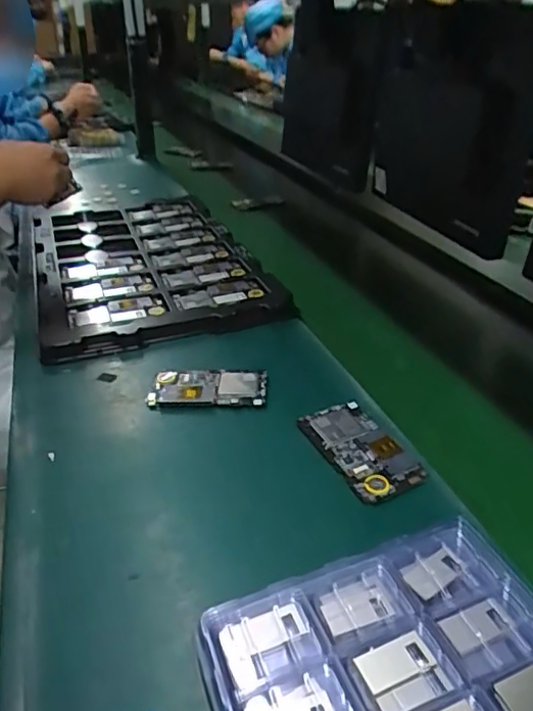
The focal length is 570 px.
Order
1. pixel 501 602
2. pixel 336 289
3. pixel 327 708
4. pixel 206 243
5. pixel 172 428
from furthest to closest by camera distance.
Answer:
1. pixel 336 289
2. pixel 206 243
3. pixel 172 428
4. pixel 501 602
5. pixel 327 708

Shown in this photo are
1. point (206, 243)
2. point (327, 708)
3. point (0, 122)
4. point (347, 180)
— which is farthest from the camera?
point (0, 122)

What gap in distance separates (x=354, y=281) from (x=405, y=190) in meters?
0.282

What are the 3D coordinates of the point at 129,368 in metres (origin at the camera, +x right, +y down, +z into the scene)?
(-0.163, 0.015, 0.677)

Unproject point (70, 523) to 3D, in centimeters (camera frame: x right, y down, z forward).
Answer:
(-15.8, 13.6, 46.0)

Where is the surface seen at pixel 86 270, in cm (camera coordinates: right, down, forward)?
(-28.3, -13.4, 89.2)

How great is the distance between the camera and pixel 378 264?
122.9 cm

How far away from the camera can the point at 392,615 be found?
14.15 inches

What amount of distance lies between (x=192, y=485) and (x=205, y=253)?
52.7cm

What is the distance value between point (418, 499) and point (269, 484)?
0.127m

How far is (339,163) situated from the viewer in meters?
1.139

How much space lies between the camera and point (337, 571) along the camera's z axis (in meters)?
0.381

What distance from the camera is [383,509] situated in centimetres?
47.4

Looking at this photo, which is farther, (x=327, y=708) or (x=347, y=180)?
(x=347, y=180)

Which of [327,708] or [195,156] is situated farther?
[195,156]

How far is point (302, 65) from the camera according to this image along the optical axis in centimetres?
117.1

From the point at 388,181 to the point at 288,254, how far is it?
0.942 feet

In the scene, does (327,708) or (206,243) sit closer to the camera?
(327,708)

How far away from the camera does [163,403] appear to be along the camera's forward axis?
23.62 inches

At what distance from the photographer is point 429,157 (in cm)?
95.8

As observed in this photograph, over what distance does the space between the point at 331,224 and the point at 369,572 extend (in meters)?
0.930

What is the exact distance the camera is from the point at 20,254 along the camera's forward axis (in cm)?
97.3

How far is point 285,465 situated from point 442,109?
655mm
